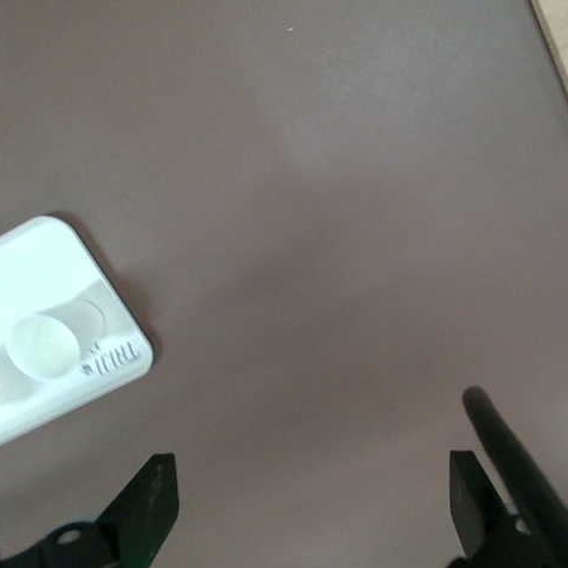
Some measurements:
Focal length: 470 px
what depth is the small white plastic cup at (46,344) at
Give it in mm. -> 504 millimetres
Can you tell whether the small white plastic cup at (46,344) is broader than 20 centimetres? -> No
